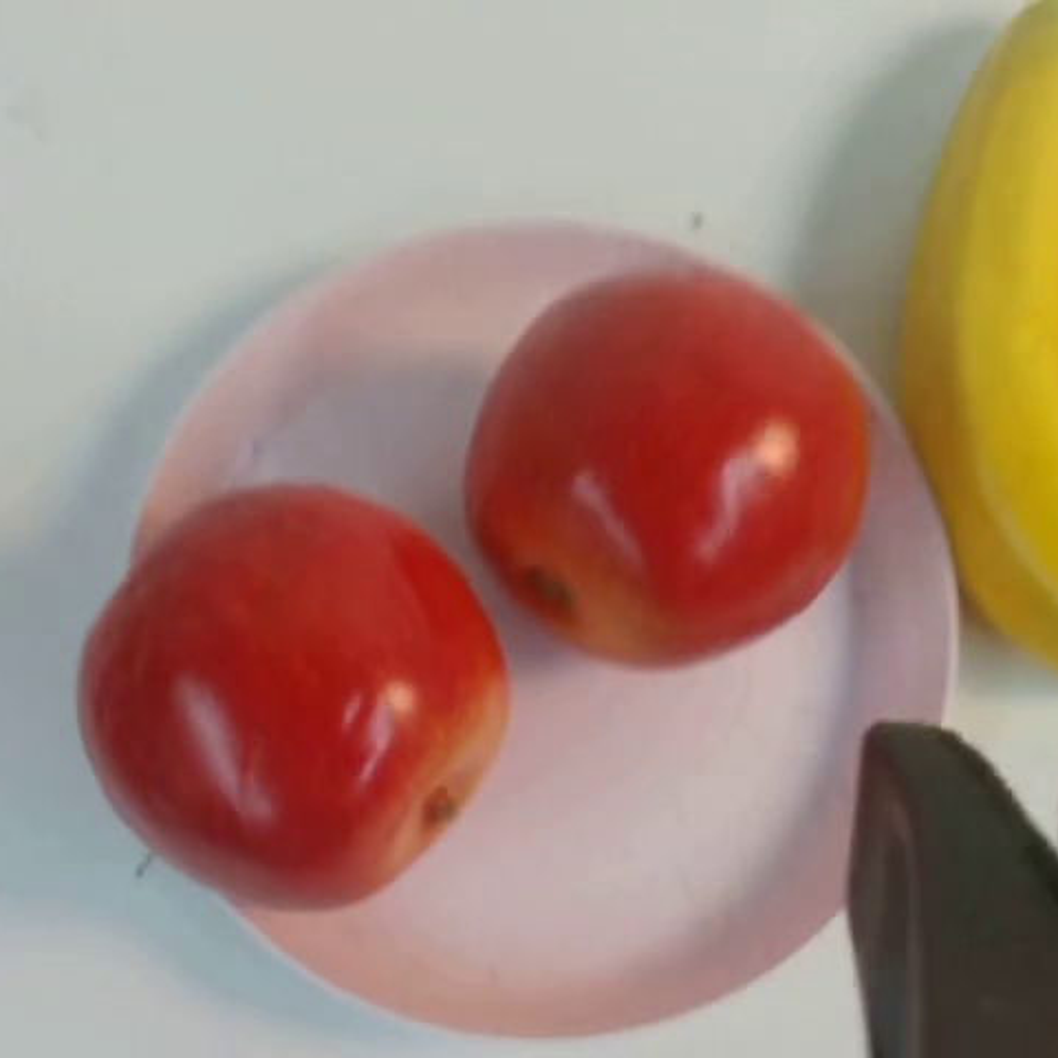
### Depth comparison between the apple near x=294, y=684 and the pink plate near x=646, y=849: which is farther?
pink plate

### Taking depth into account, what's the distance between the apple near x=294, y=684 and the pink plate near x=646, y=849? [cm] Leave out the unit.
11.0

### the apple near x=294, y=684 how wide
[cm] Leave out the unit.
7.7

